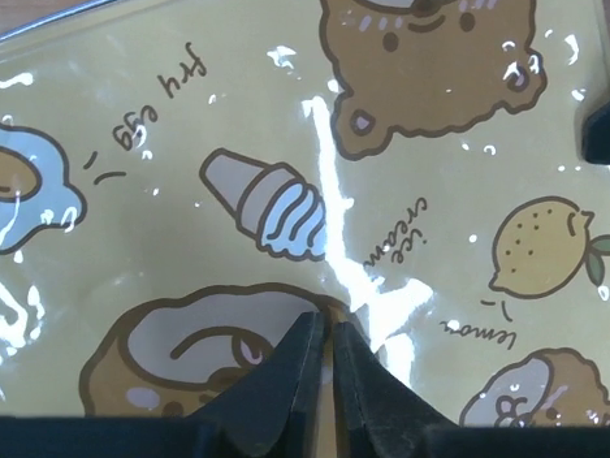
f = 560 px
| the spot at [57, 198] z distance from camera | 12.3 cm |
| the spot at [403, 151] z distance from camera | 13.7 cm |
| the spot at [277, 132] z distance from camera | 13.0 cm |
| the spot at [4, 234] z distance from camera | 12.2 cm |
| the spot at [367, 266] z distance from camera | 14.1 cm |
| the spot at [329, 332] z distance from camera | 14.3 cm |
